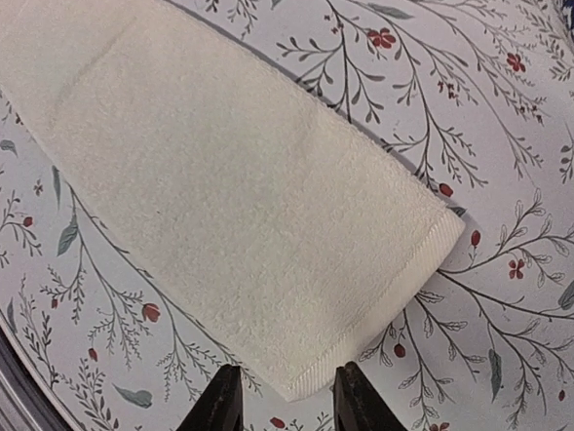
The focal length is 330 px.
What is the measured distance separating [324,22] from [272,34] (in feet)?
0.104

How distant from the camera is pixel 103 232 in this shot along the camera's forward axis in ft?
0.584

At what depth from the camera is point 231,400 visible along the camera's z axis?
0.283 feet

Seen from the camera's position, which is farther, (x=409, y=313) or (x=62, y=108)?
(x=62, y=108)

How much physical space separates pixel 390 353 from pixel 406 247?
5.6cm

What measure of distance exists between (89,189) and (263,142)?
4.44 inches

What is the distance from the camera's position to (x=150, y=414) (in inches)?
6.61

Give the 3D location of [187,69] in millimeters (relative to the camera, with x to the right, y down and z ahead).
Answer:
(-59, -87, 179)

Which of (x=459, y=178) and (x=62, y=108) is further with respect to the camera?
(x=62, y=108)

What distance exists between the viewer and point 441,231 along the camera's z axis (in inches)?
6.26

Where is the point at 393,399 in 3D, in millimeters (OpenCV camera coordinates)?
(58, 100, 155)

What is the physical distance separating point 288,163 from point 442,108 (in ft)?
0.299

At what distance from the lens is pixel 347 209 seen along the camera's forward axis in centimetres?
16.5

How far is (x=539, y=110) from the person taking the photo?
157mm

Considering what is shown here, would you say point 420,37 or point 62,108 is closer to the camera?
point 420,37

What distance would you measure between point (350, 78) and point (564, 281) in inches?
6.94

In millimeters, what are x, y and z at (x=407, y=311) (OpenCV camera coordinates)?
(62, 49, 159)

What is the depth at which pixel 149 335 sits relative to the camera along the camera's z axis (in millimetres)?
171

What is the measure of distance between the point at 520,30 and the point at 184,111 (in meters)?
0.226

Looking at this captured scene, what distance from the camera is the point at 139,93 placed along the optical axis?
0.182m

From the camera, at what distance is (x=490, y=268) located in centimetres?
15.5
